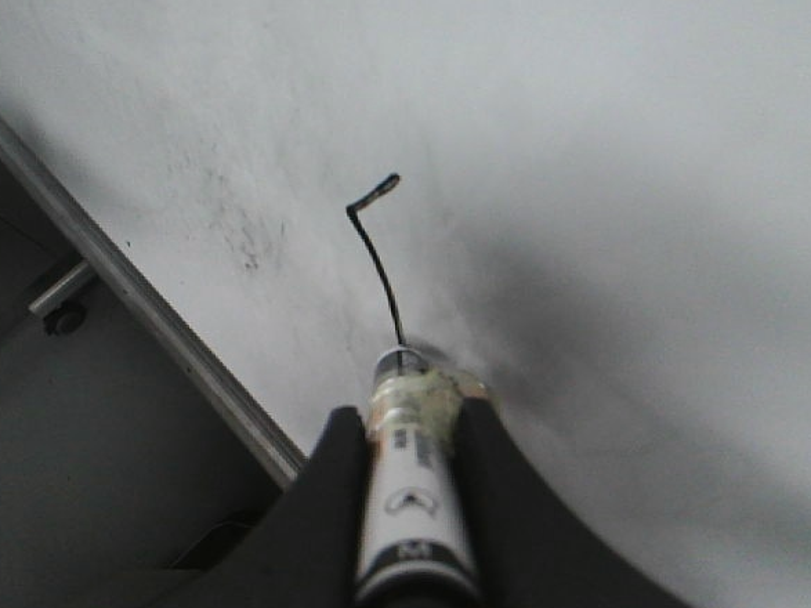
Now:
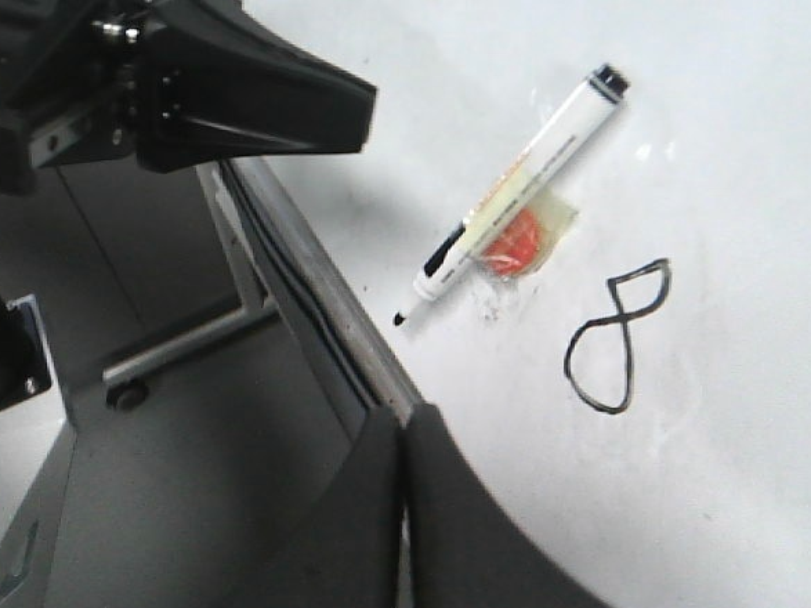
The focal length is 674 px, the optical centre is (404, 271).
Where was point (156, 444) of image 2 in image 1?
[109, 360]
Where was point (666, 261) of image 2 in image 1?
[399, 175]
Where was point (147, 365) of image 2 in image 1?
[70, 288]
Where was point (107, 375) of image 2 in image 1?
[32, 309]
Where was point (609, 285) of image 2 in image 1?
[351, 212]
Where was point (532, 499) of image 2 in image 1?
hidden
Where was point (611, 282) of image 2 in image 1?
[352, 208]
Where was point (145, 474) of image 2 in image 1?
[108, 392]
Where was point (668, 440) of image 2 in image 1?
hidden
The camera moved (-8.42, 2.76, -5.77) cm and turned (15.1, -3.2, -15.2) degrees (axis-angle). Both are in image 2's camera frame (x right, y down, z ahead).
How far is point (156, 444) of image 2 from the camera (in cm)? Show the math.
Same point in image 1: (109, 360)
Lens distortion: small
Corrected for the turn = (109, 360) rotated by (-15.1, 3.2, 15.2) degrees = (100, 464)
Disparity in x = 100 - 156 = -56 px
Pixels from centre = 100 - 404 = -304 px
Depth = (focal length * move right - pixels from centre * move ahead) / disparity = (674 * (-8.42) - (-304) * (-5.77)) / (-56) = (-5675.08 - 1754.08) / (-56) = -7429.16 / (-56) = 132.7 cm
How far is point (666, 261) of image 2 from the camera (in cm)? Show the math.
Same point in image 1: (399, 175)
Lens distortion: small
Corrected for the turn = (399, 175) rotated by (-15.1, 3.2, 15.2) degrees = (438, 359)
Disparity in x = 438 - 666 = -228 px
Pixels from centre = 438 - 404 = 34 px
Depth = (focal length * move right - pixels from centre * move ahead) / disparity = (674 * (-8.42) - 34 * (-5.77)) / (-228) = (-5675.08 - (-196.18)) / (-228) = -5478.9 / (-228) = 24.0 cm
